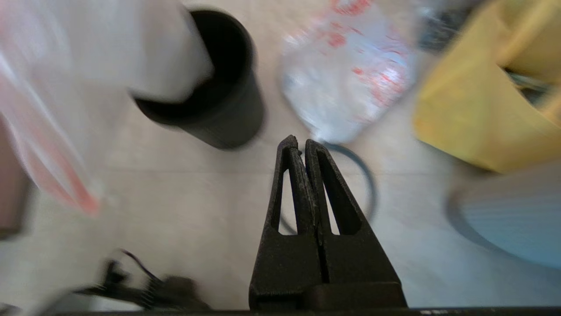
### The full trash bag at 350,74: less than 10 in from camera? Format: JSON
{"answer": false}

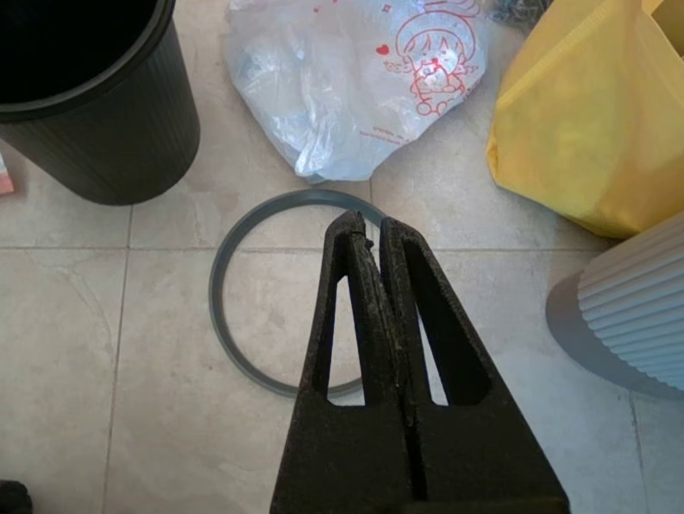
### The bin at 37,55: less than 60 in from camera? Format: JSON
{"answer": true}

